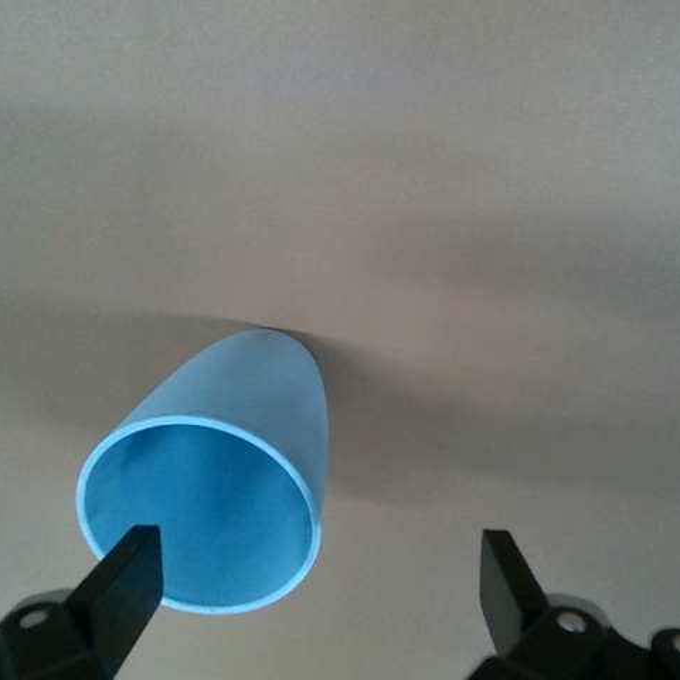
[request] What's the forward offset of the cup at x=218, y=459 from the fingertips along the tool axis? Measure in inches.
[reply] 3 in
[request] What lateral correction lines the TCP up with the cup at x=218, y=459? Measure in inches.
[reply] 2 in to the left
